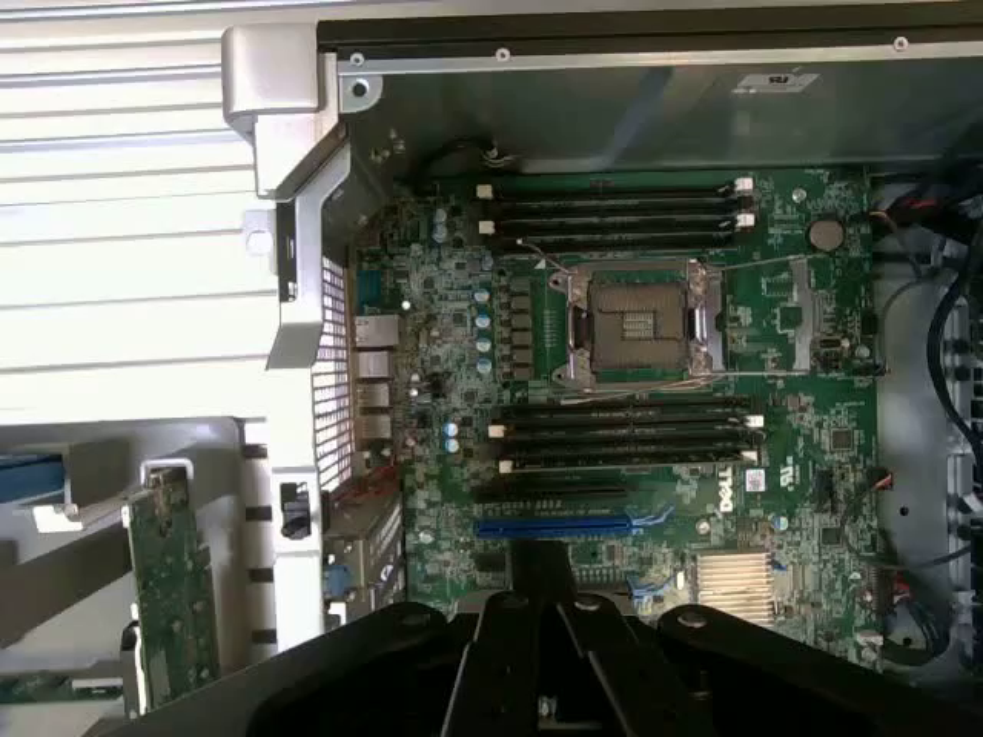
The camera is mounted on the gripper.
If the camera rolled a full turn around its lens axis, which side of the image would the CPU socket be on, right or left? right
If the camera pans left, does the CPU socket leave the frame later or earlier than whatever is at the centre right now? earlier
